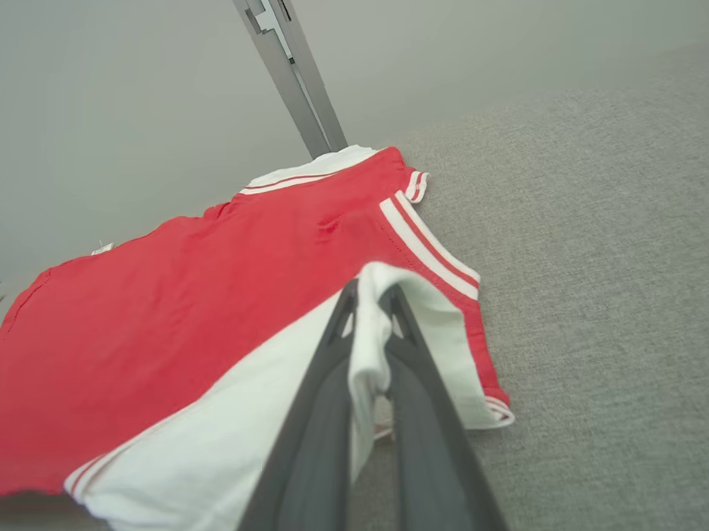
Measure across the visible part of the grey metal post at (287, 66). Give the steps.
Real size: about 7.7 cm
Edges: (270, 76), (311, 55)
Size in pixels = sqrt((311 - 270)^2 + (76 - 55)^2) = 46 px
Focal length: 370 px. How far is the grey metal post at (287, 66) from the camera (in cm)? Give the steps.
Distance from the camera = focal length * real size / size in pixels = 370 * 7.7 / 46 = 61.9 cm
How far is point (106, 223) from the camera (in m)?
0.83
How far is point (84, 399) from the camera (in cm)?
23.1
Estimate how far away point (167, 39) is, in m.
0.59
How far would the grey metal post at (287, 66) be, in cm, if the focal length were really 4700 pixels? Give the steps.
Distance from the camera = focal length * real size / size in pixels = 4700 * 7.7 / 46 = 786.7 cm
